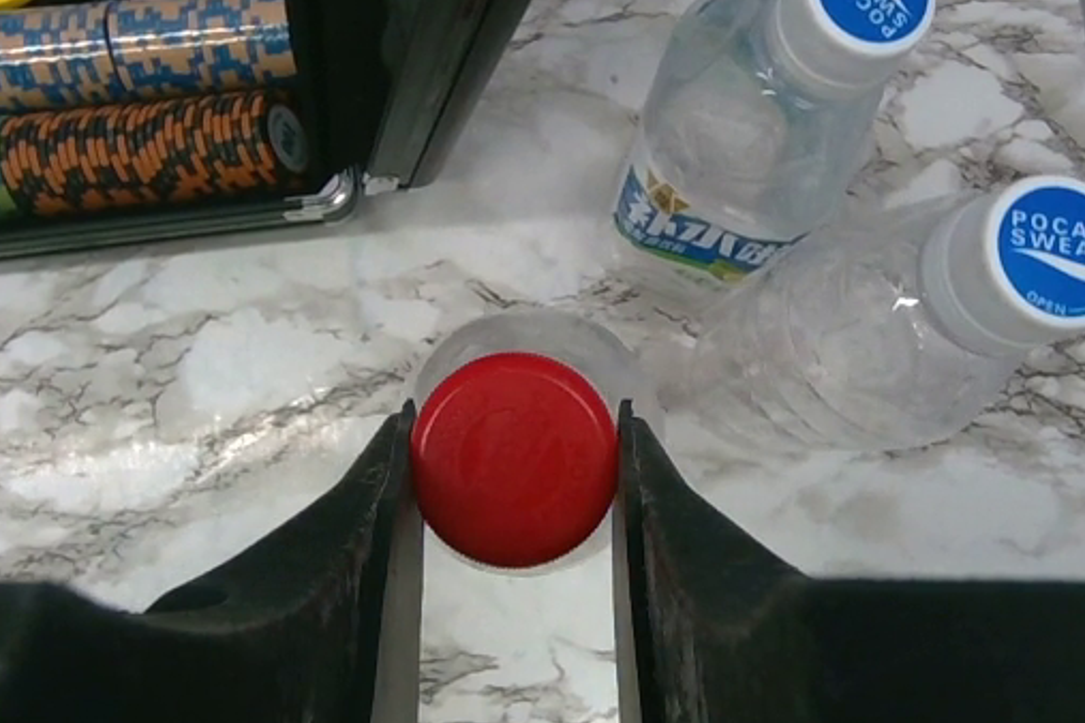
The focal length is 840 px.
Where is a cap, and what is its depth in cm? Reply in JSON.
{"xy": [514, 439], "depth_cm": 12.5}
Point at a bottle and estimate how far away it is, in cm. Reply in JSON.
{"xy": [884, 332], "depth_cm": 18.6}
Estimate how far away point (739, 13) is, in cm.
20.8
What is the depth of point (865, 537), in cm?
35.0
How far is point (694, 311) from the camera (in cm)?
36.2
